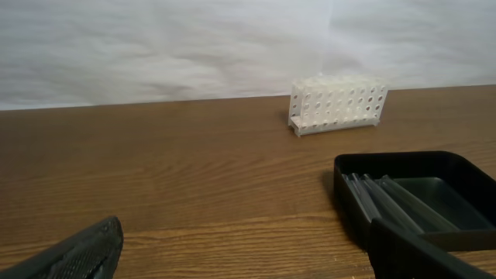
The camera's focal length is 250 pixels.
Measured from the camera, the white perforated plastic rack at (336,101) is 46.1 cm away.
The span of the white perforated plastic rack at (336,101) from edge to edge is 10.0 cm.
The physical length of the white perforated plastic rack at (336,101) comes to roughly 18.1 cm.
